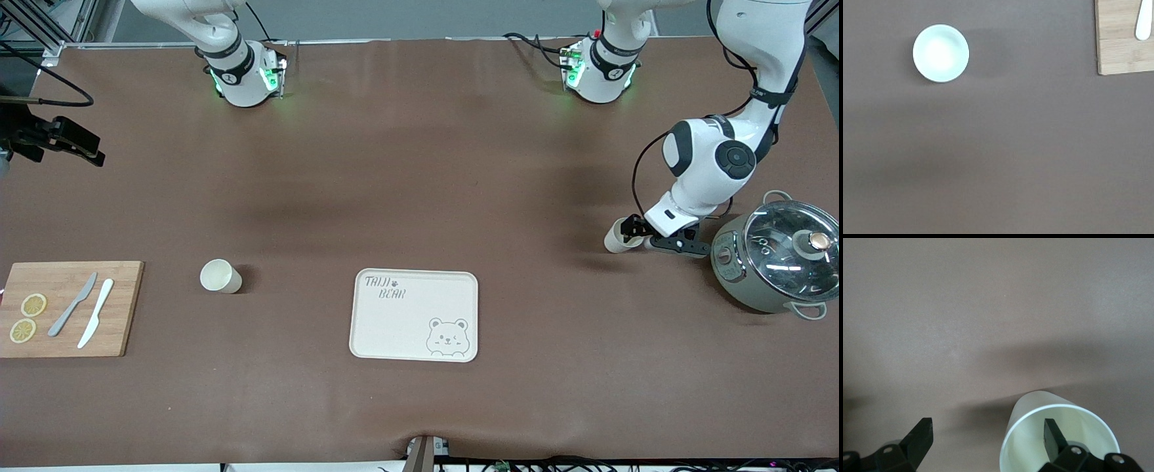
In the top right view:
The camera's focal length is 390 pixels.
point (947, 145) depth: 637 mm.
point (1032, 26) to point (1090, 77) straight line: 123 mm.
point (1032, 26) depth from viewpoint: 610 mm.
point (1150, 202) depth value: 677 mm.
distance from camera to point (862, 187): 641 mm.
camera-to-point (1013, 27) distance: 609 mm.
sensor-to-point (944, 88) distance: 620 mm.
